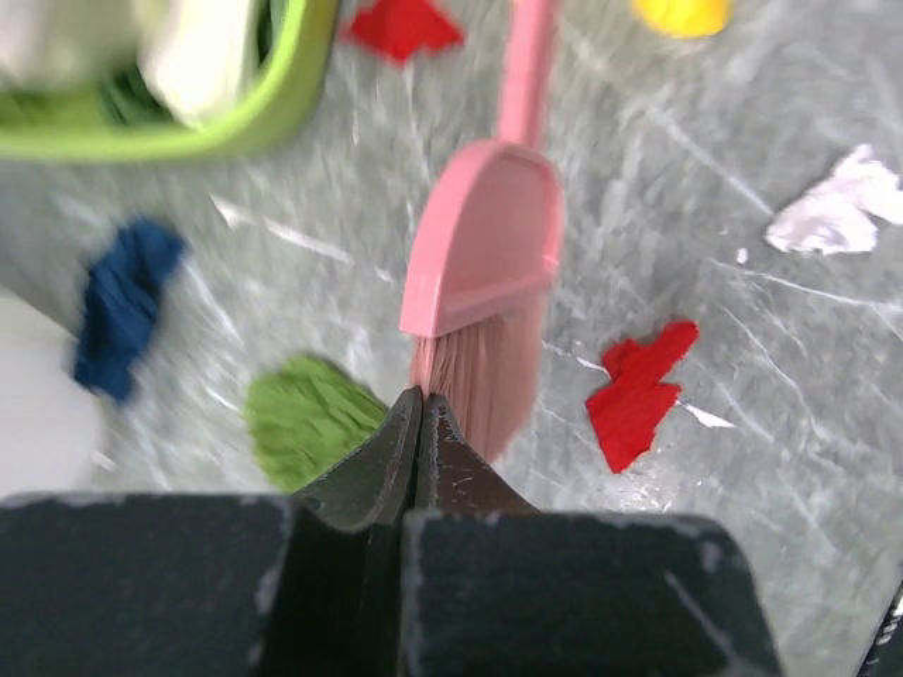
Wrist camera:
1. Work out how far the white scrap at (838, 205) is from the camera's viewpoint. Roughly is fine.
roughly 27 cm
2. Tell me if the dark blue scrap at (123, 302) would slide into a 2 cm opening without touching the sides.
no
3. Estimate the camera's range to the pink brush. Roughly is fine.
roughly 16 cm
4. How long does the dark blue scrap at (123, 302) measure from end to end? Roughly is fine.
roughly 11 cm
